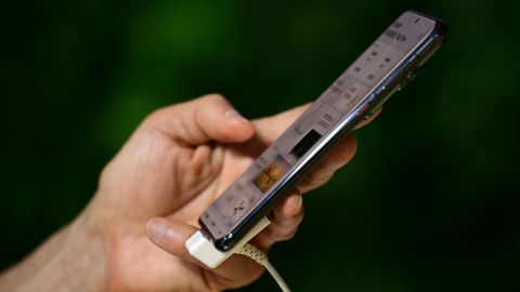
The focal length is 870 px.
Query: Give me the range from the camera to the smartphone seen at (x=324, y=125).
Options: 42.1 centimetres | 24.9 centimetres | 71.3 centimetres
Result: 42.1 centimetres
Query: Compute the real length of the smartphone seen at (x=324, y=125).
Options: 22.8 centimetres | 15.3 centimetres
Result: 15.3 centimetres
